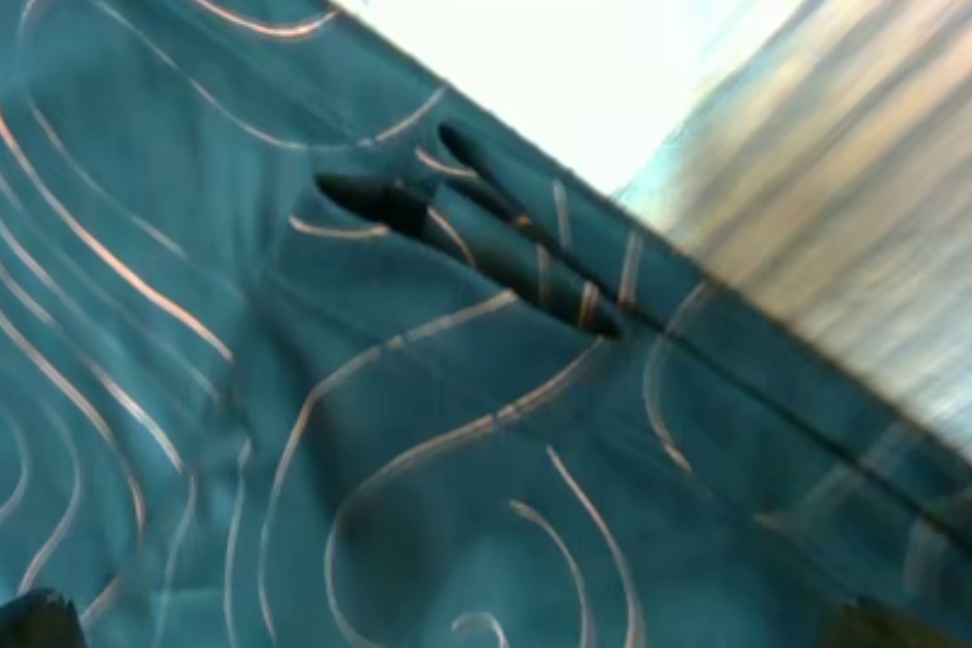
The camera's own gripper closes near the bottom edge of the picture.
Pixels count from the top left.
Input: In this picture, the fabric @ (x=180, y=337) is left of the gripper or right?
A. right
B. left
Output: B
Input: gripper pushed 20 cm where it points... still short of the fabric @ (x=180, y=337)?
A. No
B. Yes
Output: A
